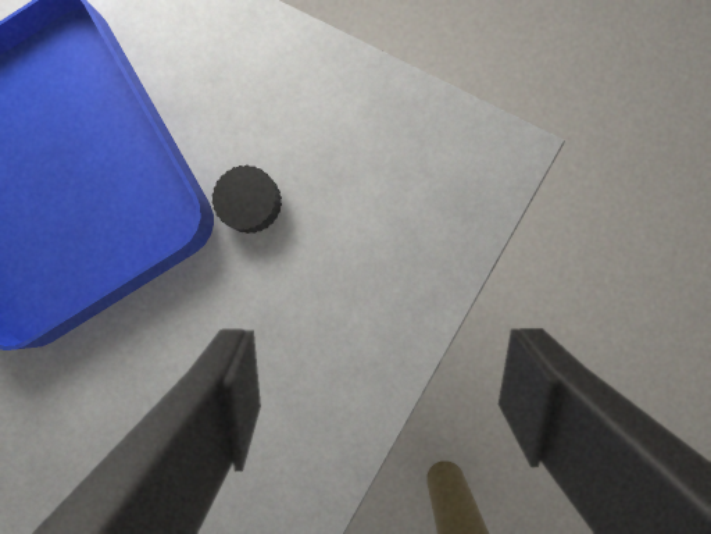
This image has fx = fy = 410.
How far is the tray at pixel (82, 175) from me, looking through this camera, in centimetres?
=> 38.2 cm.
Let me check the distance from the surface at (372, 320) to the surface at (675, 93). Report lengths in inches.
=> The distance is about 44.4 in.
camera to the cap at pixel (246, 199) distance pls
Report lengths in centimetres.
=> Looks like 34.8 cm.
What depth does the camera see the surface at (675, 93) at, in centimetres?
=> I'd estimate 100.7 cm.
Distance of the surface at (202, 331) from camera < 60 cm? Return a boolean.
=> True
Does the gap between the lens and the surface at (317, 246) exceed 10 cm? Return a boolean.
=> True
